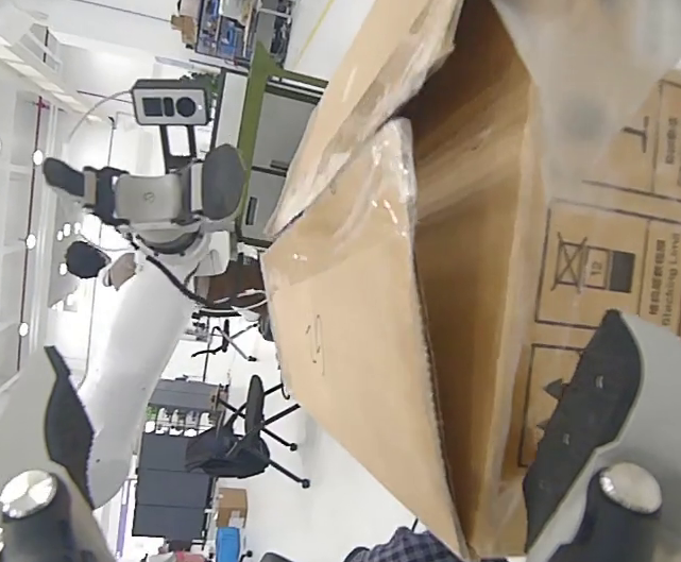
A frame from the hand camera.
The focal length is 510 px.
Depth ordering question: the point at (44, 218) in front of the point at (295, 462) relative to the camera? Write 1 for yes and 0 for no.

0

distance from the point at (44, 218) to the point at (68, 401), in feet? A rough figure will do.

24

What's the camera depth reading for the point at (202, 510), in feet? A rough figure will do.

16

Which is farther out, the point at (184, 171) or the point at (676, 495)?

point at (184, 171)

